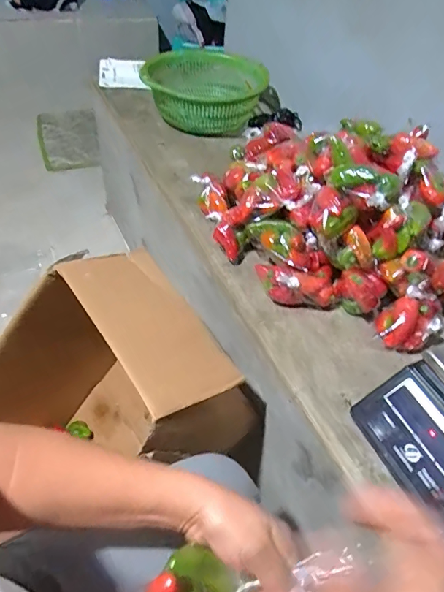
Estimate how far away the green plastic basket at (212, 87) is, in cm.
109.6
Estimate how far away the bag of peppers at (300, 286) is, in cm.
69.1
